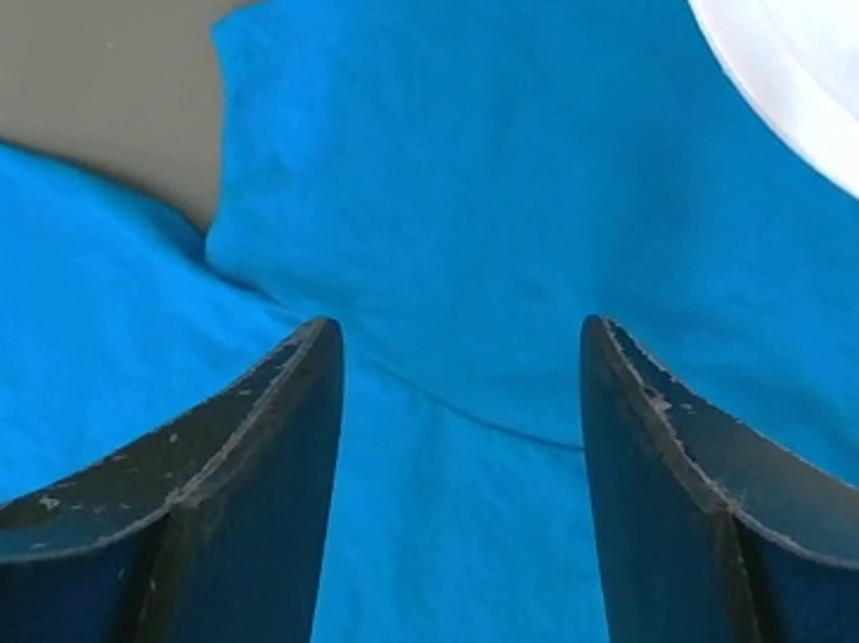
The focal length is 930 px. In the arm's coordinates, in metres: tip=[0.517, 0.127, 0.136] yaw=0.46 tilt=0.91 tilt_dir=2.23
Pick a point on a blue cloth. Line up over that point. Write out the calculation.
Blue cloth: pixel (491, 140)
Going straight down, the gripper lands at: (564, 292)
Offset right in the picture ≈ -0.021 m
Offset up in the picture ≈ 0.042 m
Picture right, in the arm's axes = (cos(yaw), sin(yaw)) = (cos(0.46), sin(0.46)) = (0.896, 0.444)
Picture up, in the arm's axes = (-sin(yaw), cos(yaw)) = (-0.444, 0.896)
Move = offset right × picture right + offset up × picture up = -0.021 × (0.896, 0.444) + 0.042 × (-0.444, 0.896) = (-0.037, 0.028) m
Goal = tip + move = (0.517, 0.127) + (-0.037, 0.028) = (0.480, 0.155) m
Length of the move = √((-0.037)² + 0.028²) = 0.046 m
Lined up already (within 0.02 m)? 0.046 ≥ 0.02, so no
